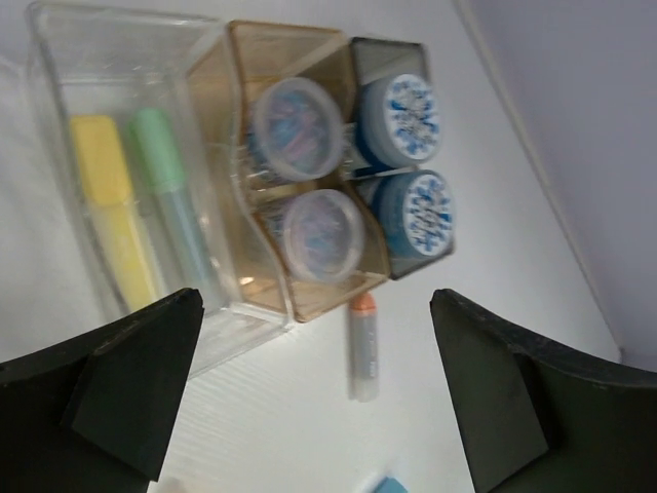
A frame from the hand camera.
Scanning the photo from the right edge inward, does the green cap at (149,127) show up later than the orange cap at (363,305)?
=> yes
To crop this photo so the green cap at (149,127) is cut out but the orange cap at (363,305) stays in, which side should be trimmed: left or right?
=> left
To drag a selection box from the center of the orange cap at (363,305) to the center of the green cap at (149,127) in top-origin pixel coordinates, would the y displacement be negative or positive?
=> negative
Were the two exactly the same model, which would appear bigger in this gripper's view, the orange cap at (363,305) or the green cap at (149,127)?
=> the green cap
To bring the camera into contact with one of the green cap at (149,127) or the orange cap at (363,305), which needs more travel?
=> the orange cap
